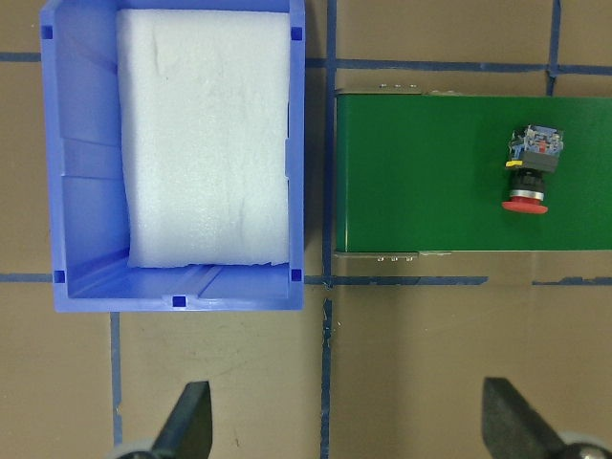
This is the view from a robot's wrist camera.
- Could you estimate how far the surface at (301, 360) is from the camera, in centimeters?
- 51.6 centimeters
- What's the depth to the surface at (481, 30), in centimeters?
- 48.3 centimeters
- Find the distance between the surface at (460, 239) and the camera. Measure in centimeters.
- 43.1 centimeters
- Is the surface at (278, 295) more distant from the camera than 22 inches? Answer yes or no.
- No
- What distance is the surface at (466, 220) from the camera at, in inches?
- 16.9 inches
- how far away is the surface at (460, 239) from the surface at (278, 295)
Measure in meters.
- 0.187 meters
